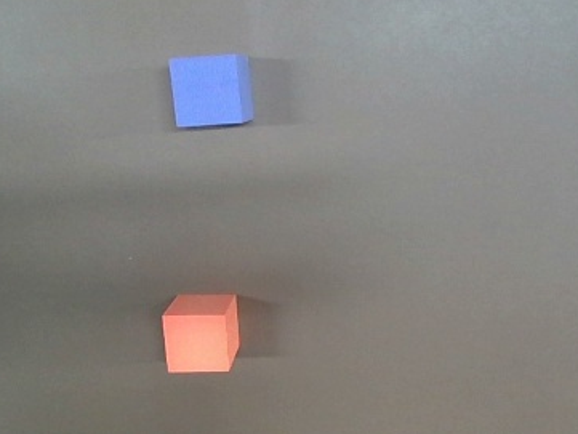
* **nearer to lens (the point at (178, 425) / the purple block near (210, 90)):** The purple block near (210, 90).
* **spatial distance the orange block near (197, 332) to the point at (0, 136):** 28.1 cm.
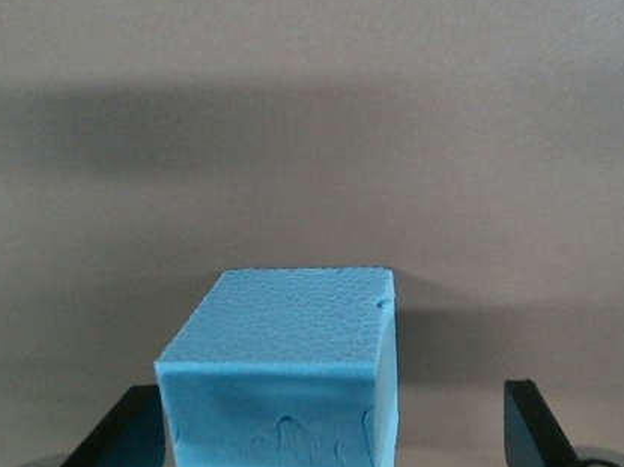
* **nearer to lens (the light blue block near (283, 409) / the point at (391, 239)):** The light blue block near (283, 409).
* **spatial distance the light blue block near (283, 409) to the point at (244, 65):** 10.1 cm.
